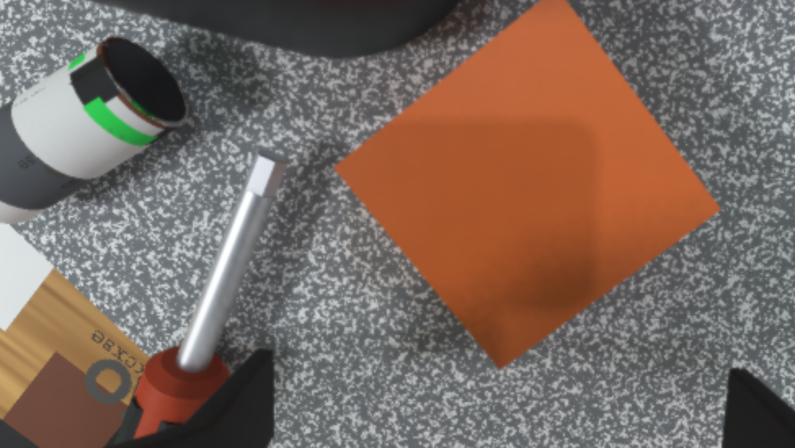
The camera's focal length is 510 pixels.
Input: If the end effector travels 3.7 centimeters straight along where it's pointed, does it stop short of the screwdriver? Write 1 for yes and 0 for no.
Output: 0
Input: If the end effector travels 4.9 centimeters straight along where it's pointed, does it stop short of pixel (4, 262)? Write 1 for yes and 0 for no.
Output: 0
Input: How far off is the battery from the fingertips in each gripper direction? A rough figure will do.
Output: 10 centimeters to the left, then 6 centimeters up, then 0 centimeters forward.
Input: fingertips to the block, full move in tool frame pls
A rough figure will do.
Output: 1 centimeter to the right, then 5 centimeters up, then 1 centimeter back.
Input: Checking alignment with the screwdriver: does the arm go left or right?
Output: Left.
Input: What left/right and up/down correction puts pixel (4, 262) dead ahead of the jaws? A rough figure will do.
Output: 14 centimeters to the left, then 2 centimeters up.
